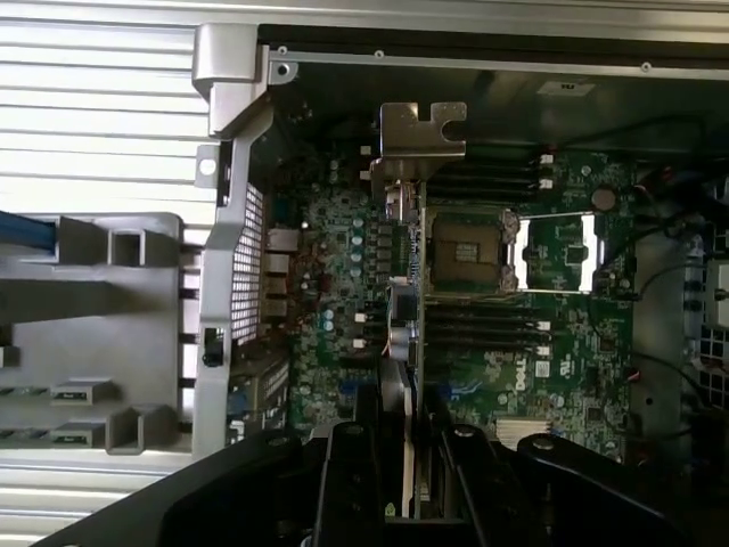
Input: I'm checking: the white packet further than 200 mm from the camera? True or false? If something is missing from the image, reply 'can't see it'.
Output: can't see it
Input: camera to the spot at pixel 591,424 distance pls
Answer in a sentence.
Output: By my estimate, the spot at pixel 591,424 is 367 mm from the camera.
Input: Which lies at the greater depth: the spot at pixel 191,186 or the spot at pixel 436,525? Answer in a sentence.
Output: Checking the spot at pixel 191,186 against the spot at pixel 436,525, the farther from the camera turns out to be the spot at pixel 191,186.
